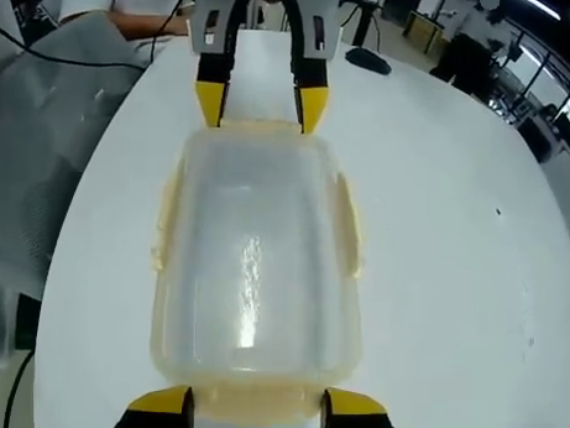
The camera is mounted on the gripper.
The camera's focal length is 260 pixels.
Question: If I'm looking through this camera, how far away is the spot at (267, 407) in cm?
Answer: 9.8 cm

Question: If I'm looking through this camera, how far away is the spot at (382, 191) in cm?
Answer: 28.4 cm

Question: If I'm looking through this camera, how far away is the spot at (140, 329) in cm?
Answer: 16.4 cm

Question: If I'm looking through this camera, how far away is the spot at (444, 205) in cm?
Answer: 29.8 cm

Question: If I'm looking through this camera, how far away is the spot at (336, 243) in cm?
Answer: 23.2 cm

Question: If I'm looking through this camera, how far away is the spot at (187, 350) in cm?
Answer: 16.3 cm

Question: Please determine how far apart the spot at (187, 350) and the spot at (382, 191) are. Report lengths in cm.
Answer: 25.4 cm

